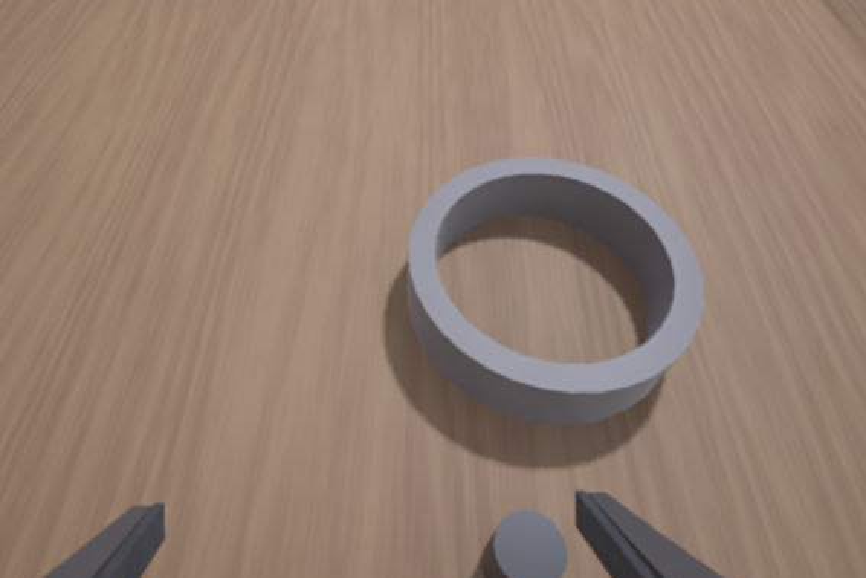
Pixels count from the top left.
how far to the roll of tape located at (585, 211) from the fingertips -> 14.6 cm
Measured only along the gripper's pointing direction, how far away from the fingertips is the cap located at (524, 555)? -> 2.0 cm
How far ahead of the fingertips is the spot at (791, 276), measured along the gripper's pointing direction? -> 9.5 cm
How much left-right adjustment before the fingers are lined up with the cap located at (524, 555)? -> right: 3.5 cm
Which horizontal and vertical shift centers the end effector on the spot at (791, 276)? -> right: 15.4 cm, up: 3.7 cm
